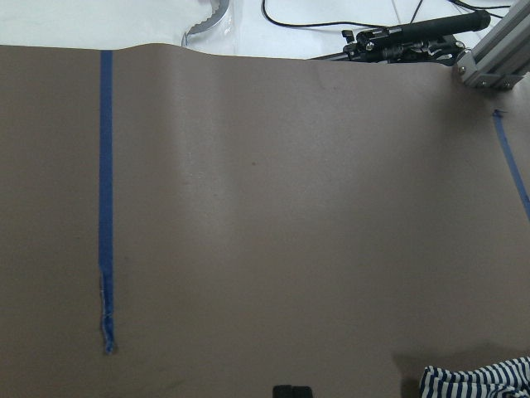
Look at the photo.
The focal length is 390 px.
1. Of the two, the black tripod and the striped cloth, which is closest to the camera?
striped cloth
